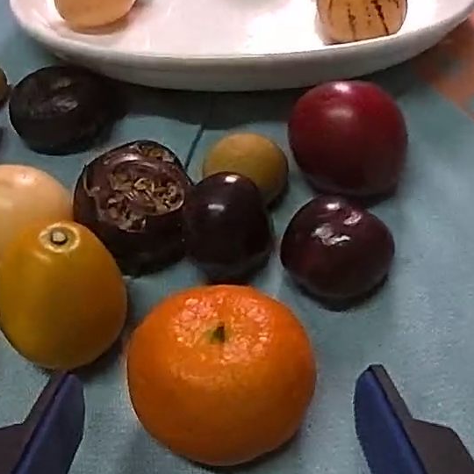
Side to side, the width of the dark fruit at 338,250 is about 0.032 metres.
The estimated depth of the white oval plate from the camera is 0.261 metres.
